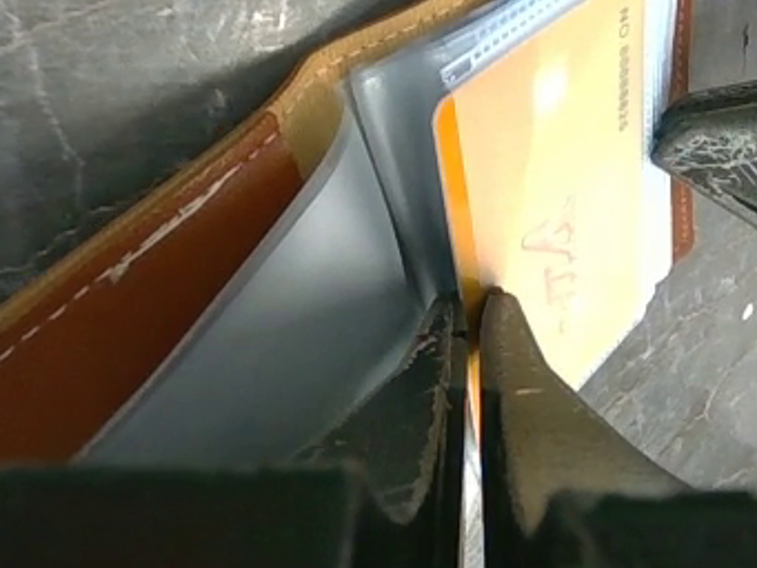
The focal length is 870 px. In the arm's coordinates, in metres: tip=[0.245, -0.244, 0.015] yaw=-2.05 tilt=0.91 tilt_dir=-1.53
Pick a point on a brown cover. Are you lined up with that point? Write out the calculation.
Brown cover: pixel (21, 391)
Going straight down, the gripper lands at: (433, 300)
Error right in the image ≈ -0.069 m
Error up in the image ≈ 0.023 m (measured parallel to the ground, though from here the point appears below the landing spot)
Image right, in the arm's axes = (cos(yaw), sin(yaw)) = (cos(-2.05), sin(-2.05)) = (-0.461, -0.887)
Image up, in the arm's axes = (-sin(yaw), cos(yaw)) = (0.887, -0.461)
Move = error right · image right + error up · image up = -0.069 · (-0.461, -0.887) + 0.023 · (0.887, -0.461) = (0.052, 0.051) m
Goal = tip + move = (0.245, -0.244) + (0.052, 0.051) = (0.297, -0.193) m
Distance to move = √(0.052² + 0.051²) = 0.073 m
Lined up (within 0.02 m)? 0.073 ≥ 0.02, so no
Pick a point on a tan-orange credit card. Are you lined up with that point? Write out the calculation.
Tan-orange credit card: pixel (540, 136)
Going straight down, the gripper lands at: (433, 300)
Error right in the image ≈ 0.015 m
Error up in the image ≈ 0.029 m
Image right, in the arm's axes = (cos(yaw), sin(yaw)) = (cos(-2.05), sin(-2.05)) = (-0.461, -0.887)
Image up, in the arm's axes = (-sin(yaw), cos(yaw)) = (0.887, -0.461)
Move = error right · image right + error up · image up = 0.015 · (-0.461, -0.887) + 0.029 · (0.887, -0.461) = (0.019, -0.027) m
Goal = tip + move = (0.245, -0.244) + (0.019, -0.027) = (0.264, -0.271) m
Distance to move = √(0.019² + (-0.027)²) = 0.033 m
Lined up (within 0.02 m)? 0.033 ≥ 0.02, so no
